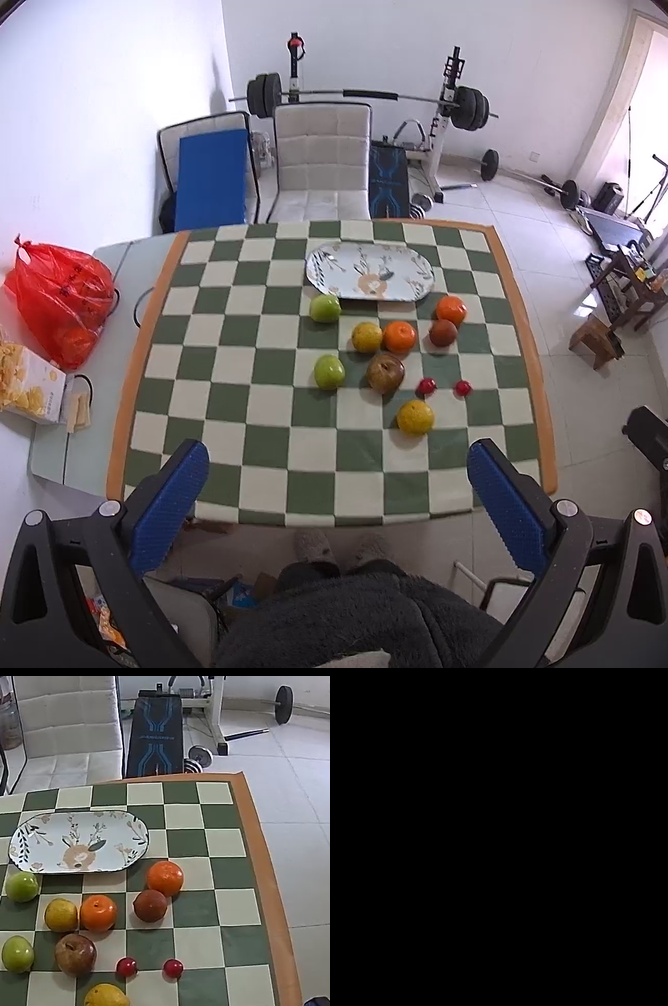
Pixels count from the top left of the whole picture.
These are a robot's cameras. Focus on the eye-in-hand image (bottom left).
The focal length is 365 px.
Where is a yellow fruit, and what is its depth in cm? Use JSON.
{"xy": [105, 1003], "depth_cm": 49.7}
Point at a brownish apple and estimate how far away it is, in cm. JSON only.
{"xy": [75, 953], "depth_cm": 54.0}
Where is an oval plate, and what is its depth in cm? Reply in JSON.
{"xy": [80, 849], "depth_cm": 71.0}
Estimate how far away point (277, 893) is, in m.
0.657
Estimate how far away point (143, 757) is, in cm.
181.4
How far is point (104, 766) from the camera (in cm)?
134.1
